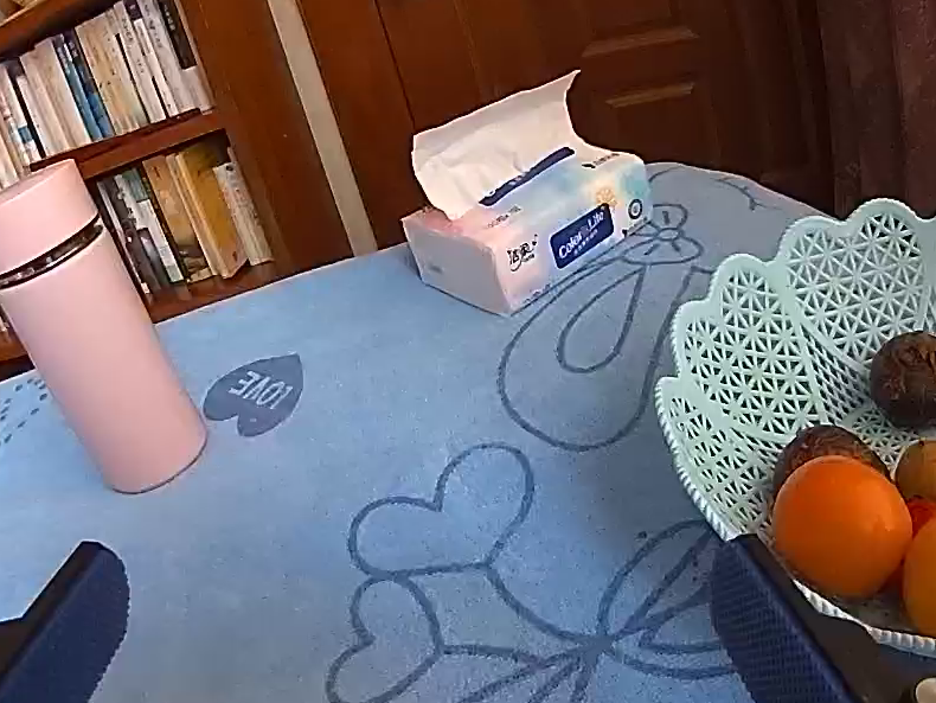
> Is the tissue pack more than 100 millimeters wide, edge to edge?
A: Yes
B: No
A
> Estimate the real-world distance between the fruit basket at pixel (x=777, y=349) and the small brown fruit at pixel (x=935, y=472).
A: 127 millimeters
B: 90 millimeters
B
> What's the distance to the small brown fruit at pixel (x=935, y=472) from the camera position?
A: 102 millimeters
B: 182 millimeters
B
